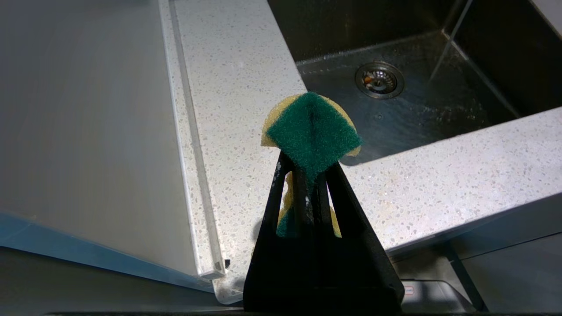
Input: 23 centimetres: is the sink drain wider than that? Reply YES or NO.
Output: NO
Input: Estimate the camera's range to the sink drain. [cm]
Output: 69.8 centimetres
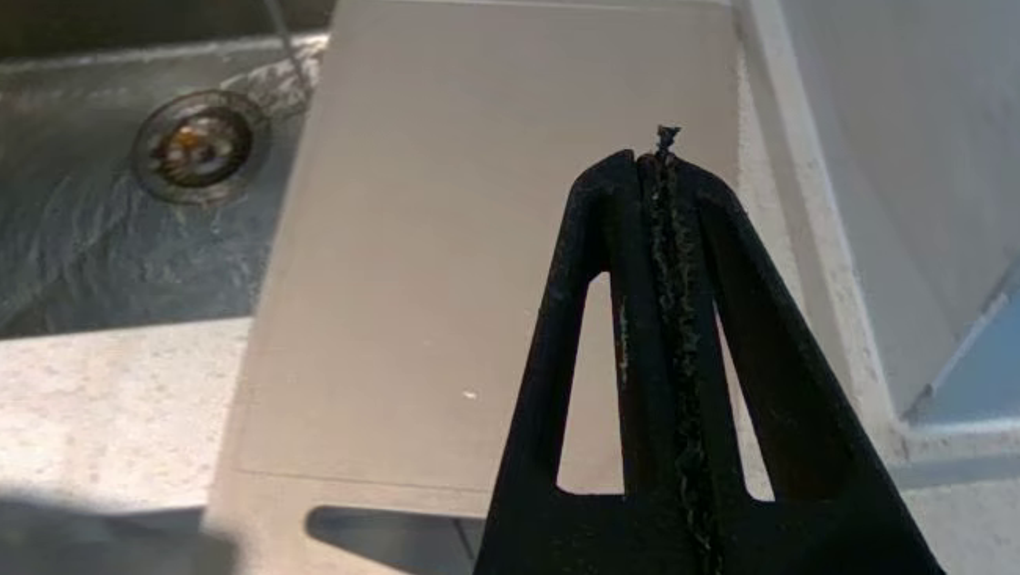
Input: Estimate the camera's range to the sink drain. [cm]
Output: 87.1 centimetres
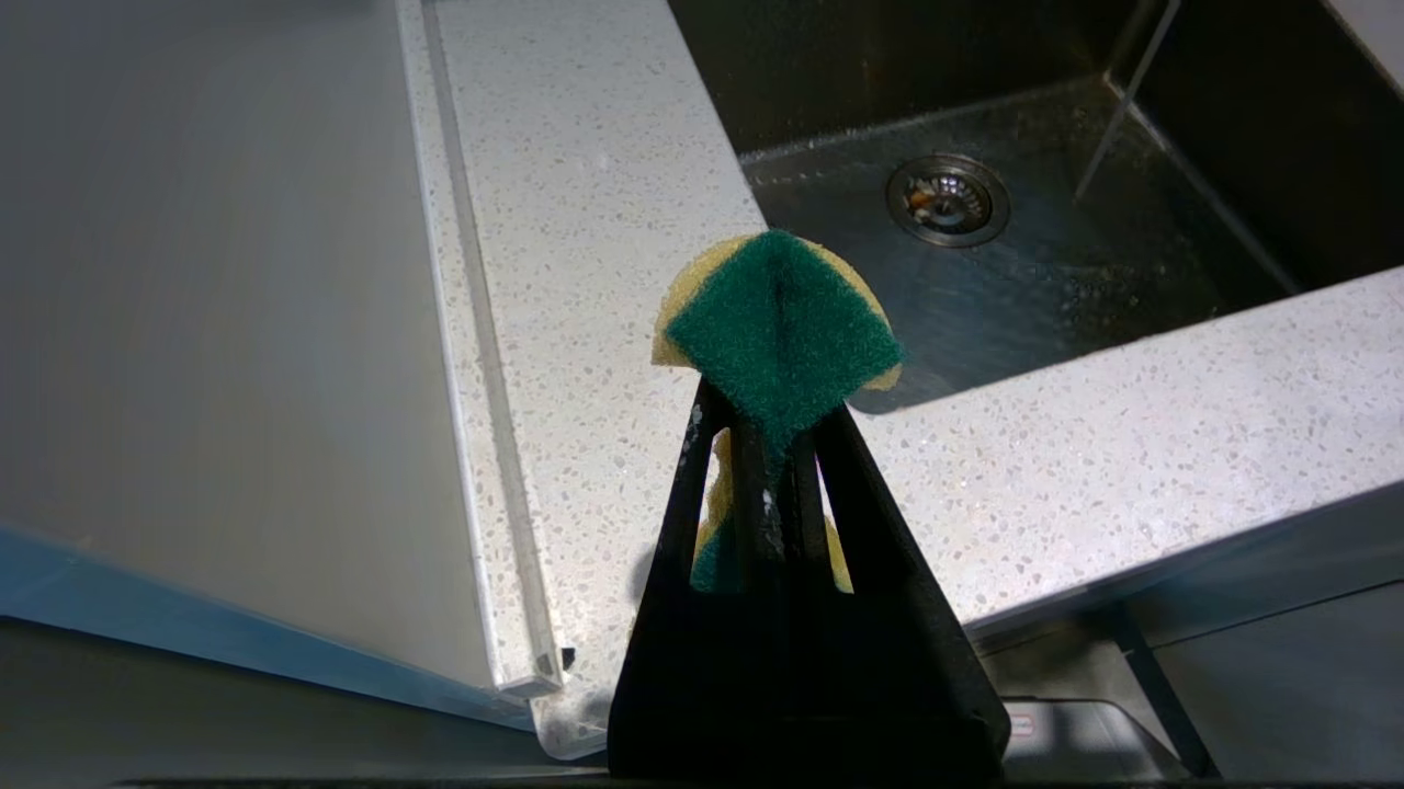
Input: Estimate the camera's range to the sink drain. [cm]
Output: 69.8 centimetres
